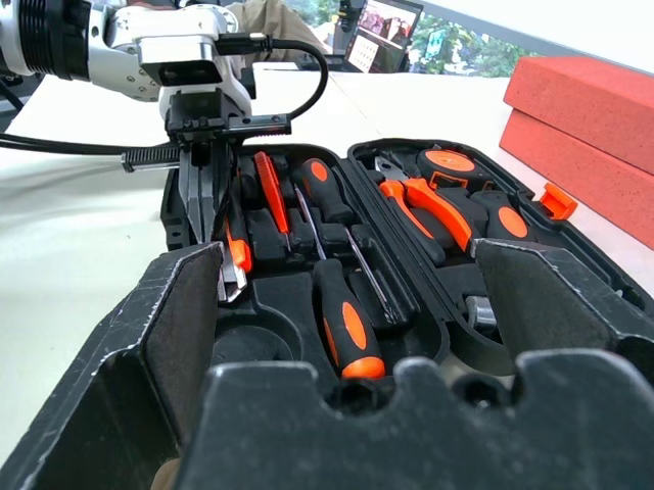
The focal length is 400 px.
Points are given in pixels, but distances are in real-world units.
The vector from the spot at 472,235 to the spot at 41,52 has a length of 0.319 metres.
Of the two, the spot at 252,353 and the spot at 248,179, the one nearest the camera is the spot at 252,353.
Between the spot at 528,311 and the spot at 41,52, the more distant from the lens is the spot at 41,52.
